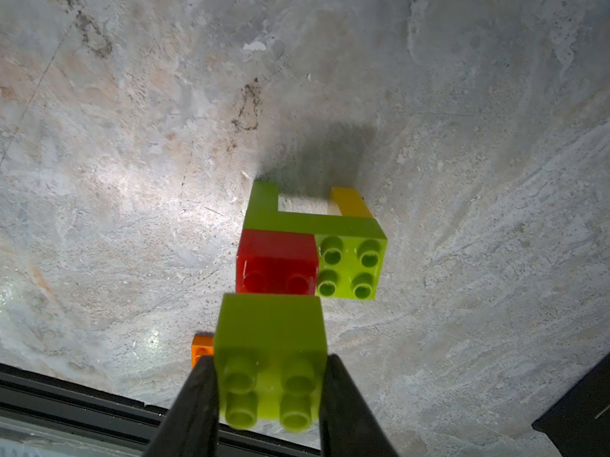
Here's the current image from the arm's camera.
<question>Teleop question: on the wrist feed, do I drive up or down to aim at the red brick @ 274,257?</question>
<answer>Up.</answer>
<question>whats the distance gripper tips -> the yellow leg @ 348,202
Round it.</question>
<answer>~4 in.</answer>
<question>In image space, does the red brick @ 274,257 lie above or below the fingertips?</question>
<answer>Above.</answer>
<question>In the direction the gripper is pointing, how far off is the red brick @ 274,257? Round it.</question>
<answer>~1 in.</answer>
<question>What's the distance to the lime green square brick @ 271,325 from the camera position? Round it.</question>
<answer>~3 in.</answer>
